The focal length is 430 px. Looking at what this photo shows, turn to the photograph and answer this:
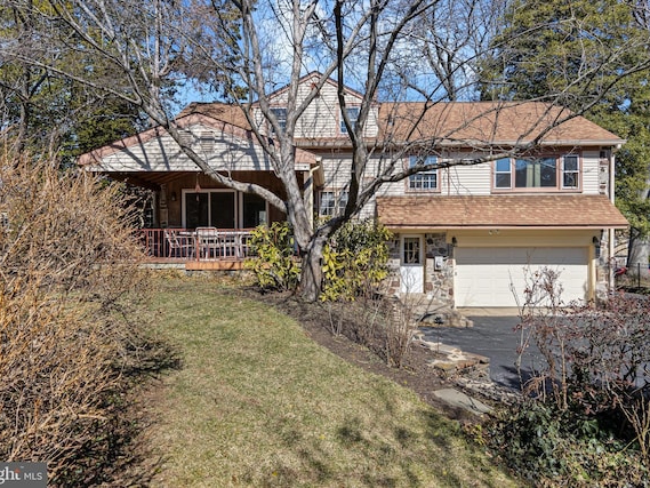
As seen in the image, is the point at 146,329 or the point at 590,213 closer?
the point at 146,329

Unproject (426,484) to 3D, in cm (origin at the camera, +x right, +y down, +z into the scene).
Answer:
(95, 223, 397)

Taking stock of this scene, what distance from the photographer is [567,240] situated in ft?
45.1

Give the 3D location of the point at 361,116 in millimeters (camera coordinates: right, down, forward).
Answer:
(728, -2534, 8479)

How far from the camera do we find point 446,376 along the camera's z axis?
258 inches

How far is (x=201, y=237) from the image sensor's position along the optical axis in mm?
12144

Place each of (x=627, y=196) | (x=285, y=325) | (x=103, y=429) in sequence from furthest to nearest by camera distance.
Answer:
(x=627, y=196)
(x=285, y=325)
(x=103, y=429)

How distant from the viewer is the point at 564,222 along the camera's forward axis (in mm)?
12962

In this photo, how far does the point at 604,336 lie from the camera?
15.0 feet

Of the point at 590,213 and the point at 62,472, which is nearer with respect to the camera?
the point at 62,472

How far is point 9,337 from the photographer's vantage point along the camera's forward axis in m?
2.53

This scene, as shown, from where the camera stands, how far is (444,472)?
13.7ft

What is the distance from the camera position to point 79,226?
439cm

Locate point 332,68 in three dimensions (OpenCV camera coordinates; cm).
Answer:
(19, -406, 989)

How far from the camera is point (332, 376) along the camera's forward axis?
19.3 ft

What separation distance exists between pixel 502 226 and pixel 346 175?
5416mm

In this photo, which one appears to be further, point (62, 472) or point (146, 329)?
point (146, 329)

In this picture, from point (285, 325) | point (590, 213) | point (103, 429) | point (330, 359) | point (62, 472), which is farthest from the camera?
point (590, 213)

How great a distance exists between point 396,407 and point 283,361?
1.80 metres

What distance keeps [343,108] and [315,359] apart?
495 cm

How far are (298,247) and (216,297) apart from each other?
7.12 ft

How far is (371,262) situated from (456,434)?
599 centimetres

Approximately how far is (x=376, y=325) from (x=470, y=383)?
6.80ft
